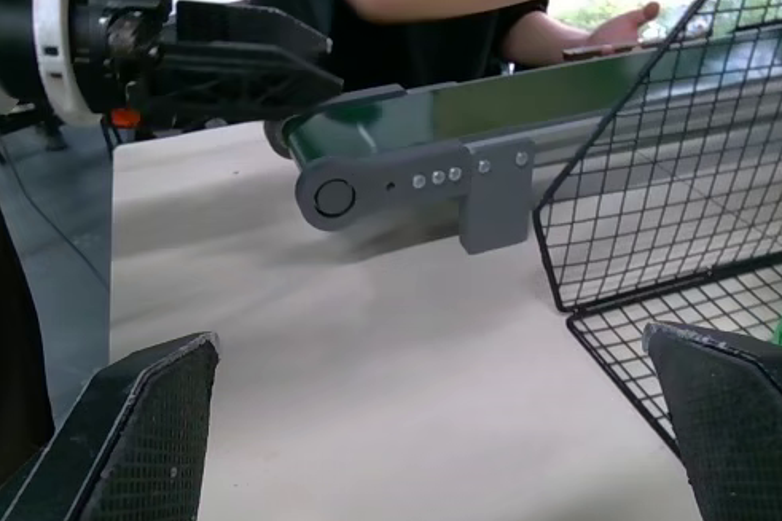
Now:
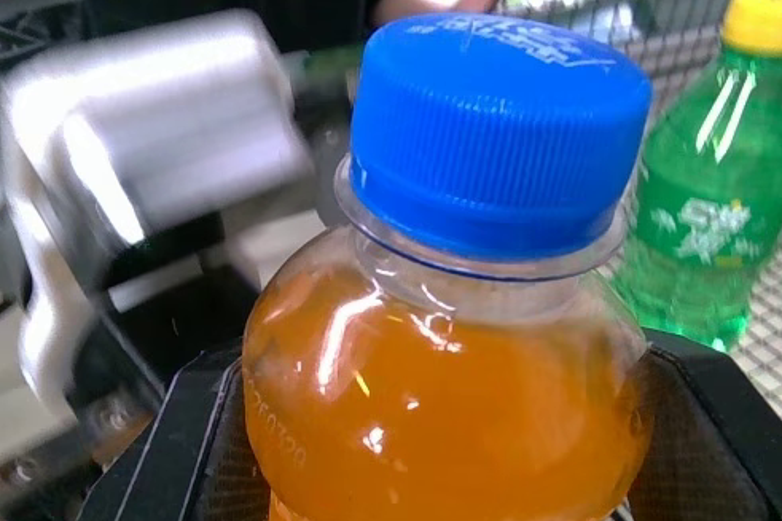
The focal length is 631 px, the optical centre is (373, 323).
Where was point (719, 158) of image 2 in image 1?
out of view
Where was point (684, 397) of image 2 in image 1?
on the gripper
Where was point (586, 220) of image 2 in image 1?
moved
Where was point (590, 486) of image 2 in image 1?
out of view
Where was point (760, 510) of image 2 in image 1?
on the gripper
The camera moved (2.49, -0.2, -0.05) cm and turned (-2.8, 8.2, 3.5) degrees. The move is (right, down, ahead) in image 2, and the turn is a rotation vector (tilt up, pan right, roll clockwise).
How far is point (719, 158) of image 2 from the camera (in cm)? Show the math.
Match in image 1: out of view, so can't triangulate
Depth ≈ 22.4 cm
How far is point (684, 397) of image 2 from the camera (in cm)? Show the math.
Match in image 1: it moves with the camera, so can't triangulate
Depth ≈ 7.3 cm
